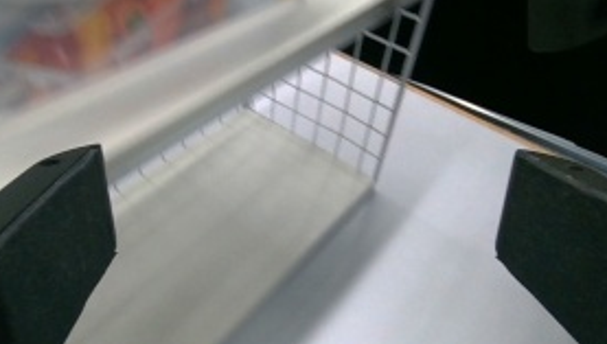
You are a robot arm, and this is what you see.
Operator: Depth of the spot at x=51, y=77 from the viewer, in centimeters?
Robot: It's about 15 centimeters away.
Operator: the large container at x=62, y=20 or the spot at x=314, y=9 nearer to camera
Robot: The large container at x=62, y=20, it seems.
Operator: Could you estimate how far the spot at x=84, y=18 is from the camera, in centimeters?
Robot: Approximately 15 centimeters.
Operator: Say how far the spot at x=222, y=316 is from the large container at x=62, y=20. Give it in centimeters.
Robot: approx 22 centimeters
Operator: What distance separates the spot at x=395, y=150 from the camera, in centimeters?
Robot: Depth: 48 centimeters.
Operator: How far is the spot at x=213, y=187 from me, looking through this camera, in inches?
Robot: 16 inches from the camera.
